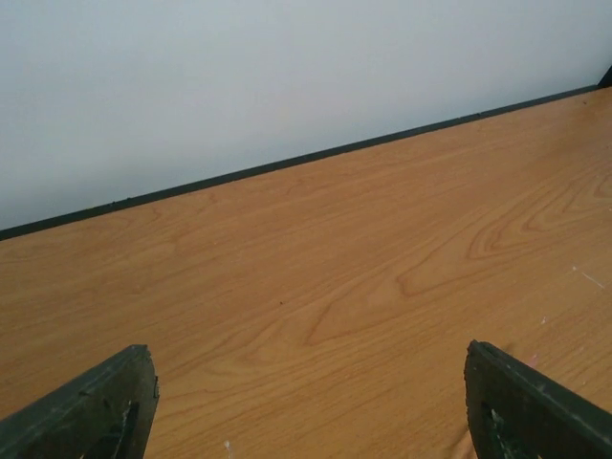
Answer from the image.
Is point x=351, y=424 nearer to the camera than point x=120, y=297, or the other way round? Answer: That would be point x=351, y=424.
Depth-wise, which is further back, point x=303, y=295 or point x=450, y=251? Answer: Point x=450, y=251 is more distant.
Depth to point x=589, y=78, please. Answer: It's 74.2 centimetres away.
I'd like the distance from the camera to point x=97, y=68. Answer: I'd estimate 32.5 centimetres.
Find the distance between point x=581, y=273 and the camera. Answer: Close to 38.9 centimetres.
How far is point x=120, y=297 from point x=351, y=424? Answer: I'd say 21.5 centimetres.
